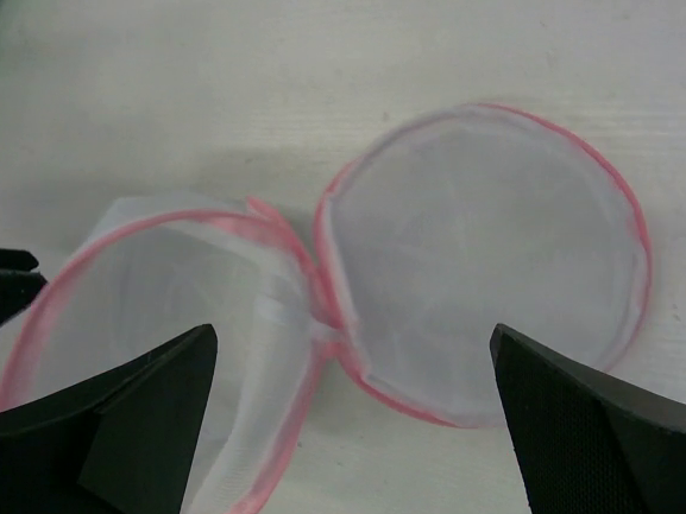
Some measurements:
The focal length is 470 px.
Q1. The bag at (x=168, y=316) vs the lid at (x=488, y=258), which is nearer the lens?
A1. lid

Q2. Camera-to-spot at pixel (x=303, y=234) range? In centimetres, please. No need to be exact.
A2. 30

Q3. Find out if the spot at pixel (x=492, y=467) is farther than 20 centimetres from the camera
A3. yes

